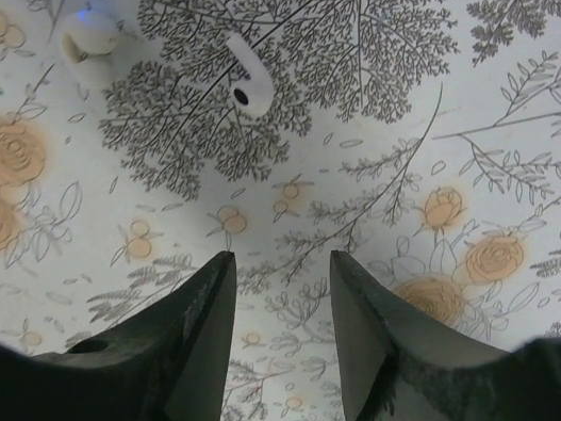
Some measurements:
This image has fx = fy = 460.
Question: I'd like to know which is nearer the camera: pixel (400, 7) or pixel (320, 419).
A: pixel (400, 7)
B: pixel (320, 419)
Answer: A

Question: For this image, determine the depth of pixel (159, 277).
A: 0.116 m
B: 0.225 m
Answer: B

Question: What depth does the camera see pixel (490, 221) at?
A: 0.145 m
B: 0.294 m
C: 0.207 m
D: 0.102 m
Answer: C

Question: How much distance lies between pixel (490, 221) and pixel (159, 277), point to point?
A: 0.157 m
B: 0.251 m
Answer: A

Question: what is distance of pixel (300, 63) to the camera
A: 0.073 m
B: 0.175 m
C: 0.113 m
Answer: B

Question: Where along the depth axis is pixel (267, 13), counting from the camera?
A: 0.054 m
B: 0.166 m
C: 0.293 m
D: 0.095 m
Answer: B

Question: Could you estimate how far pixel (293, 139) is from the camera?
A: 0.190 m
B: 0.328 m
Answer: A

